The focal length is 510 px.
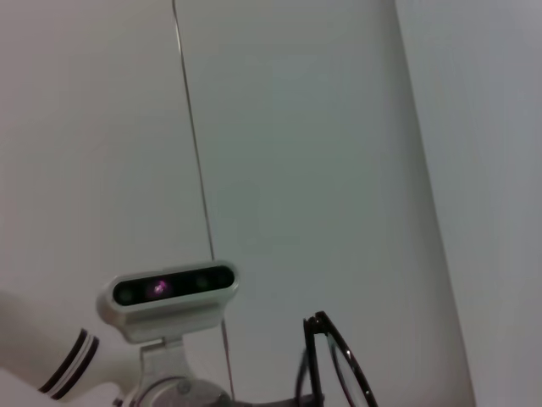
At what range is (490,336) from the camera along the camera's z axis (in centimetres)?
76.7

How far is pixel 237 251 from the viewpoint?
2.517ft

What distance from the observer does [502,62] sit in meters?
0.649

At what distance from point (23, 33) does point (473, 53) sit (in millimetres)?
616

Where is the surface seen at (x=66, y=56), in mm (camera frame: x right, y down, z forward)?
(-294, -208, 724)

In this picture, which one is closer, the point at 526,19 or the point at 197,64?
the point at 526,19

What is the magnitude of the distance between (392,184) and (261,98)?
253mm

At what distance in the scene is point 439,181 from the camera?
826 mm

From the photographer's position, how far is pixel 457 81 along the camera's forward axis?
741 millimetres

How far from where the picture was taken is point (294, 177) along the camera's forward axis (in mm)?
796

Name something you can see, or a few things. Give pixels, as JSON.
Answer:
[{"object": "black glasses", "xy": [348, 354]}]

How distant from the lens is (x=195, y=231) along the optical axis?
75.4 cm

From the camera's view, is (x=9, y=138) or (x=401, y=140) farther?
(x=401, y=140)

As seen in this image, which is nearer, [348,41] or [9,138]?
[9,138]

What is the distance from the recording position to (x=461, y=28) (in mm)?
713

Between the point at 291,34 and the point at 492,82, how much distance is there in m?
0.307

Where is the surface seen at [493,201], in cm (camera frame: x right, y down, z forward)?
(29.6, -0.5, 70.7)

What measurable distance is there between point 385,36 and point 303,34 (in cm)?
13.9
